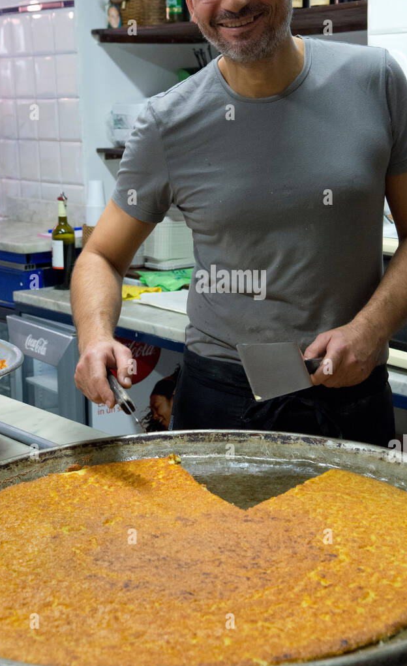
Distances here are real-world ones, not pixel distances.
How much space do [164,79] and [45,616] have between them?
3.78 metres

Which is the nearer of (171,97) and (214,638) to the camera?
(214,638)

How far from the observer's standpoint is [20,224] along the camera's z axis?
441cm

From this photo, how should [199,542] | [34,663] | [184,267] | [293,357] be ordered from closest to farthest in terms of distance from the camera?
[34,663] → [199,542] → [293,357] → [184,267]

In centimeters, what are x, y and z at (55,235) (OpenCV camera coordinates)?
(-62, -41, 353)

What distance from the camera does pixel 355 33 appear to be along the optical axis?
3331 millimetres

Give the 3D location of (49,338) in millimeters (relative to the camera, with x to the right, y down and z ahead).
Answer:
(-595, 20, 3271)

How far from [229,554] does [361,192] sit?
0.74 m

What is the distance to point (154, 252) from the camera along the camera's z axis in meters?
3.70

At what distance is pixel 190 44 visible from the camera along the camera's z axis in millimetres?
4248

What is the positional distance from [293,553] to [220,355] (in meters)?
0.62

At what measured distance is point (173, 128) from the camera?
1563 millimetres

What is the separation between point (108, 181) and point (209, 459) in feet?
10.2

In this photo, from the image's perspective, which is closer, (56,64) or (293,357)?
(293,357)

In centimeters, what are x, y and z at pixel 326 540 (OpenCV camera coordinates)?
(15, 26, 106)

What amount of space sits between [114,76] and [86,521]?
3.38 metres

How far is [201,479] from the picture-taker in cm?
126

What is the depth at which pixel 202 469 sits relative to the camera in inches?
50.7

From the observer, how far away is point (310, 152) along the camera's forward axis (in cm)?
149

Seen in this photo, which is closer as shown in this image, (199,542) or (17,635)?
(17,635)

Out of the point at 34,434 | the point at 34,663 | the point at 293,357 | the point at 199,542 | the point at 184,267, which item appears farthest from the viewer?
the point at 184,267

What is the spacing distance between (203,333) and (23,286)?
2.23 metres

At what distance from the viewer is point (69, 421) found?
1.61m
